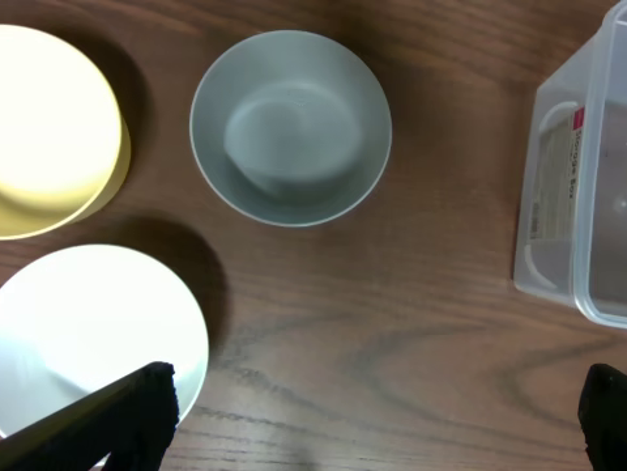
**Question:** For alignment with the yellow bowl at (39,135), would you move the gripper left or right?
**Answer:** left

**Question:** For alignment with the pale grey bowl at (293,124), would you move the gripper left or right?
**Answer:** left

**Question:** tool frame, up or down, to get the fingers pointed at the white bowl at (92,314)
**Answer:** down

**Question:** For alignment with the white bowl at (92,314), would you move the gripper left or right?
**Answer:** left

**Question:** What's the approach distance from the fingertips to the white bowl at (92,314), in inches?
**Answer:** 5.9

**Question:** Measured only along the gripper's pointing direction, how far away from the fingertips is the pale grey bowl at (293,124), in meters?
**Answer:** 0.232

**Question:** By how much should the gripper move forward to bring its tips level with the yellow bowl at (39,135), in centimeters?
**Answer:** 20.2

